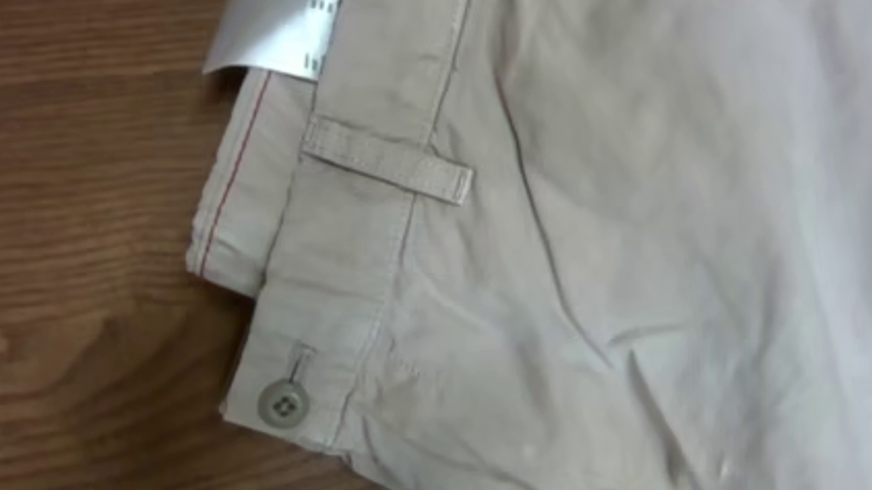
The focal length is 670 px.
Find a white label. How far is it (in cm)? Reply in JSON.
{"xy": [275, 32], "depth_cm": 24.4}
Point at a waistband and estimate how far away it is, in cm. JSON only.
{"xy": [358, 213], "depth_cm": 25.2}
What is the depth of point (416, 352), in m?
0.255
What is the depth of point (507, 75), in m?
0.260
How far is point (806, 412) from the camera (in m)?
0.265
